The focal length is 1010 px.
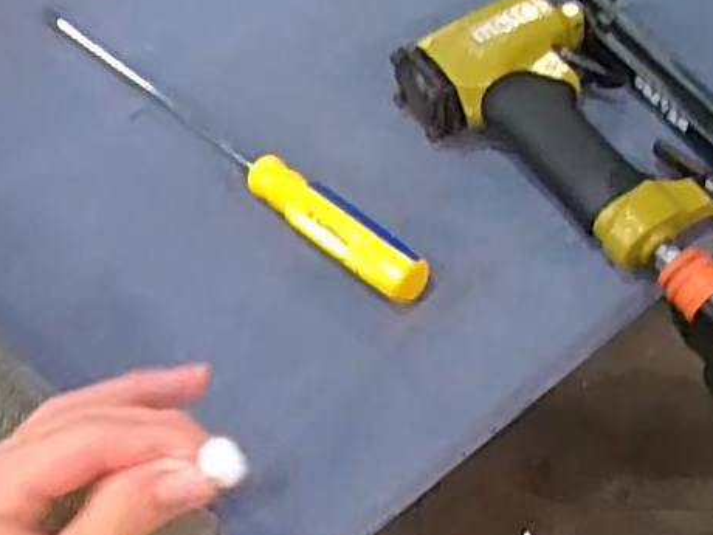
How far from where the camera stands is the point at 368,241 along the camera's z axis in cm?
50.5

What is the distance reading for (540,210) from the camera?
1.738ft

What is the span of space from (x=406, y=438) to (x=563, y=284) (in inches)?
4.45

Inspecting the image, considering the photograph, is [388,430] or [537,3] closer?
[388,430]

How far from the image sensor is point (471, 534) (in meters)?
1.23

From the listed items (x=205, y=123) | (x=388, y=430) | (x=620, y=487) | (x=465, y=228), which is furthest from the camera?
(x=620, y=487)

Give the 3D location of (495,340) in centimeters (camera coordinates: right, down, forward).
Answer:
(6.9, 3.6, 49.3)

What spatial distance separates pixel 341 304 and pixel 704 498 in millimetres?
862

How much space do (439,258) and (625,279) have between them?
9.6cm

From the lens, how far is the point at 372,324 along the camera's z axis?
1.659 ft

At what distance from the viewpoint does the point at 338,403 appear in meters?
0.48

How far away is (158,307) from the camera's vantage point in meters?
0.53

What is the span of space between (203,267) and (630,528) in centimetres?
84.3

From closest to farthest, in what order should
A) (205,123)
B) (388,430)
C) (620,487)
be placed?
1. (388,430)
2. (205,123)
3. (620,487)

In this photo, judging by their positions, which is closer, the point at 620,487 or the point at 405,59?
the point at 405,59

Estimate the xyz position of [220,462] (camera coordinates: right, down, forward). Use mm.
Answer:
(-43, 64, 337)

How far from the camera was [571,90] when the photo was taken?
541 mm

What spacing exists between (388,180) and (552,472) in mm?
820

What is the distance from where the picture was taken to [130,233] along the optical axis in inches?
22.04

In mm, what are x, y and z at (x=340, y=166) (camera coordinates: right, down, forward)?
(-7, -55, 565)

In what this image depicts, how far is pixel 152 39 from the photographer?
63.7 centimetres

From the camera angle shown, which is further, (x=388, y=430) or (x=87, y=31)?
(x=87, y=31)

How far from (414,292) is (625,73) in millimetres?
181
